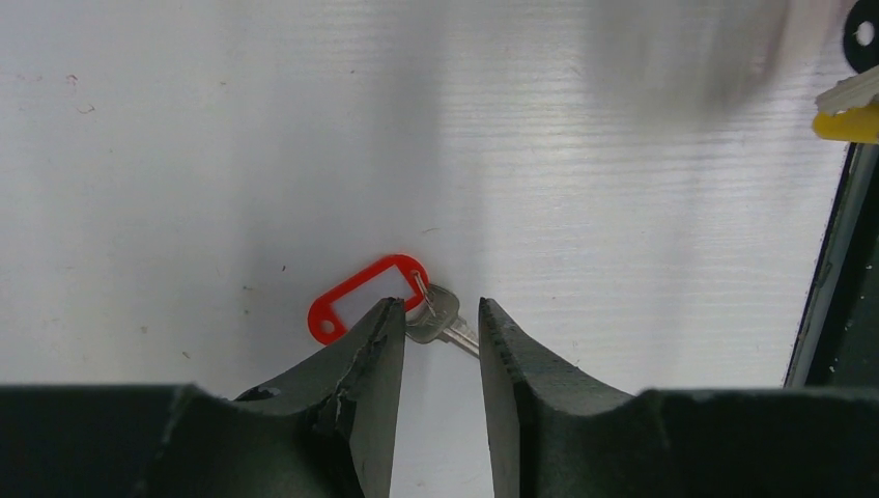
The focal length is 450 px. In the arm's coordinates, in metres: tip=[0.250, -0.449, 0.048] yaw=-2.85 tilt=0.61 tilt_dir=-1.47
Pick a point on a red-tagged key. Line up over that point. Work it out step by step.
Red-tagged key: pixel (386, 279)
Spot straight below the gripper: (434, 285)
Error right in the image ≈ -0.018 m
Error up in the image ≈ 0.003 m
Image right, in the arm's axes = (cos(yaw), sin(yaw)) = (cos(-2.85), sin(-2.85)) = (-0.958, -0.287)
Image up, in the arm's axes = (-sin(yaw), cos(yaw)) = (0.287, -0.958)
Move = error right * image right + error up * image up = -0.018 * (-0.958, -0.287) + 0.003 * (0.287, -0.958) = (0.018, 0.002) m
Goal = tip + move = (0.250, -0.449) + (0.018, 0.002) = (0.268, -0.447) m
Length of the move = sqrt(0.018^2 + 0.002^2) = 0.018 m
Lined up already (within 0.02 m)? 0.018 < 0.02, so yes
